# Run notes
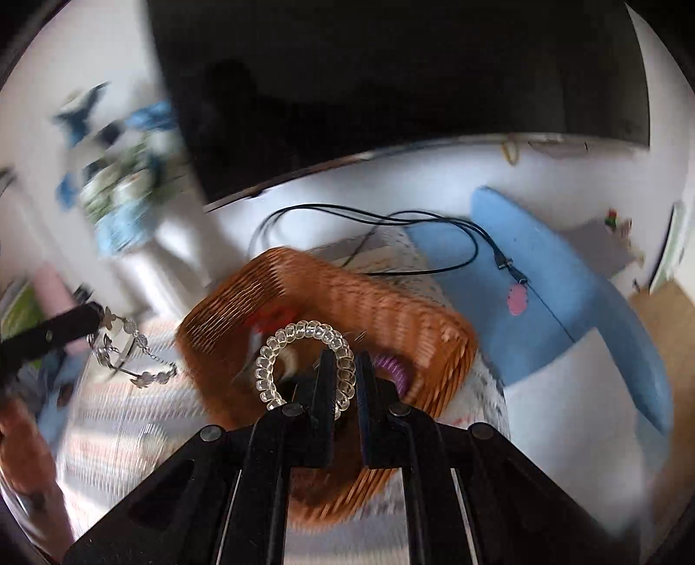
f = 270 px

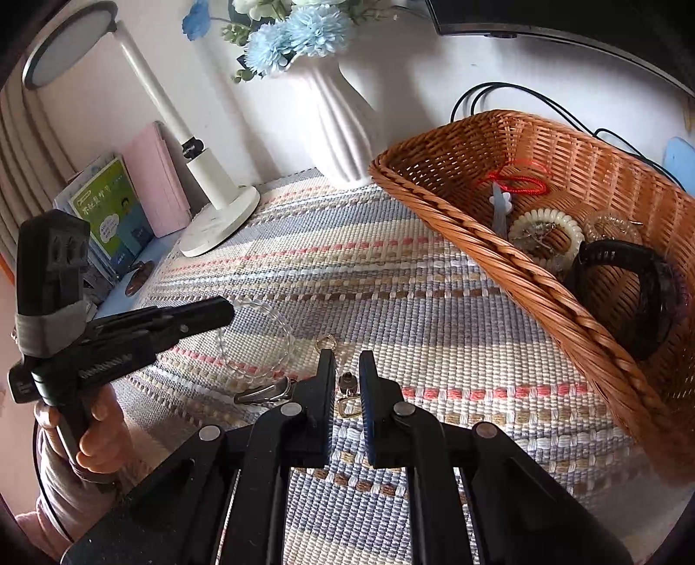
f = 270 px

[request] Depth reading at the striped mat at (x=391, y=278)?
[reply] 8 in
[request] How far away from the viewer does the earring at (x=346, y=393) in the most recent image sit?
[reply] 6 in
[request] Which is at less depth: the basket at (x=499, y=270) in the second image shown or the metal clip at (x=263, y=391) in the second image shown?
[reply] The basket
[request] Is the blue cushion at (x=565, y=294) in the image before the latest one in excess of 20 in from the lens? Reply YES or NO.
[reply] NO
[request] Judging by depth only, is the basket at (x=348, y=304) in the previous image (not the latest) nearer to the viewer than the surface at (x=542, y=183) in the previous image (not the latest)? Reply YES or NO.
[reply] YES
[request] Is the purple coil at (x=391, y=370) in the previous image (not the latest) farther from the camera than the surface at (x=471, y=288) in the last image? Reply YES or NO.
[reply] YES
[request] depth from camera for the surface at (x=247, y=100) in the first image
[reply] 8 in
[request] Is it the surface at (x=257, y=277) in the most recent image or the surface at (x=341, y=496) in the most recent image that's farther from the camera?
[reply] The surface at (x=257, y=277) in the most recent image
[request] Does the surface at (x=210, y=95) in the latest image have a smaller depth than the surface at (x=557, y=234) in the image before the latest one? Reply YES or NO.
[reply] NO
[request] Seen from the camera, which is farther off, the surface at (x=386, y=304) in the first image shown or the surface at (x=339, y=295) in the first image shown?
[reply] The surface at (x=339, y=295) in the first image shown
